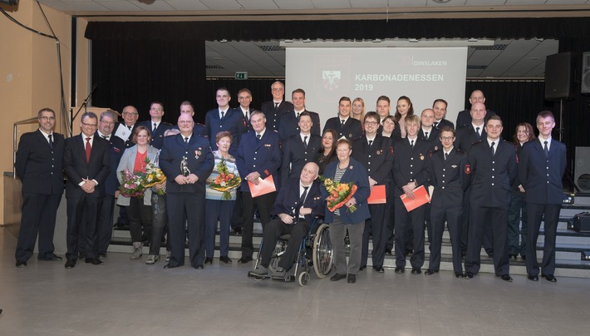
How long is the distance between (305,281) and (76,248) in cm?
268

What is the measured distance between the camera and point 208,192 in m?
6.64

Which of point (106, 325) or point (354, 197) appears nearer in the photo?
point (106, 325)

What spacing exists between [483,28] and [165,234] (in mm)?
5805

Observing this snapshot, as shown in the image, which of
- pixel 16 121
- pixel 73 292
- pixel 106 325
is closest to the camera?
pixel 106 325

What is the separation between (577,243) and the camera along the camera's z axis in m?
7.40

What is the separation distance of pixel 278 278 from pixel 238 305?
0.83 metres

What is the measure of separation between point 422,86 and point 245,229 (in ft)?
14.9

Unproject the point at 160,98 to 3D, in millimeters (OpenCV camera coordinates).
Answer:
(-2598, -1343, 11547)

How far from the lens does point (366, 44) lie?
32.8ft

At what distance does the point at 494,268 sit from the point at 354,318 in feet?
8.70

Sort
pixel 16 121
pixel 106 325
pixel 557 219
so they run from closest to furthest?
pixel 106 325, pixel 557 219, pixel 16 121

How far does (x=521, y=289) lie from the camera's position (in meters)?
5.80

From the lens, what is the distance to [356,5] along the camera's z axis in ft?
30.4

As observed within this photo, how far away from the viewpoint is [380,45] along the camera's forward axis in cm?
998

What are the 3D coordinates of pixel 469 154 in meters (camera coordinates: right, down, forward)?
(1.86, -0.15, 6.36)

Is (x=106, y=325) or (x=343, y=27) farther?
(x=343, y=27)

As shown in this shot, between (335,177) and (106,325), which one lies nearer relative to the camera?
(106,325)

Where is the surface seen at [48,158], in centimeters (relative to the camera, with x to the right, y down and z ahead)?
(-274, -11, 663)

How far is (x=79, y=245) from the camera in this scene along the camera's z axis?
266 inches

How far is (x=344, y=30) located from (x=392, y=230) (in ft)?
13.3

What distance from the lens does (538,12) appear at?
9.27 m

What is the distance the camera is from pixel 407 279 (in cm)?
613
